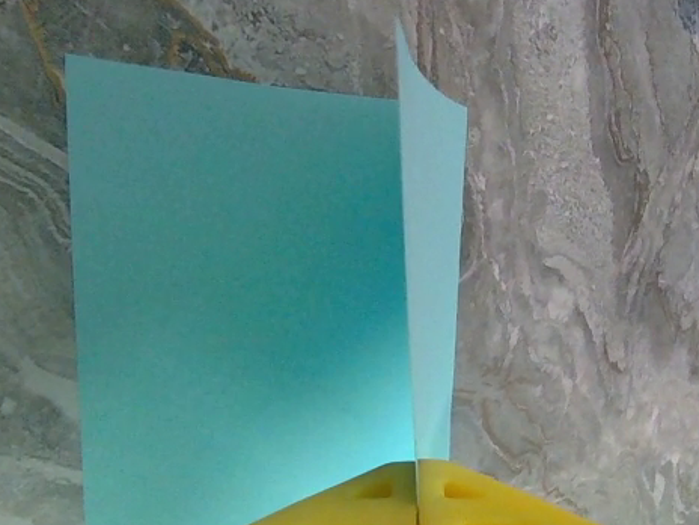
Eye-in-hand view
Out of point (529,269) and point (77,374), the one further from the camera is point (529,269).
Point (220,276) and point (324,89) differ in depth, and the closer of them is point (220,276).
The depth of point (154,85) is 111 mm.
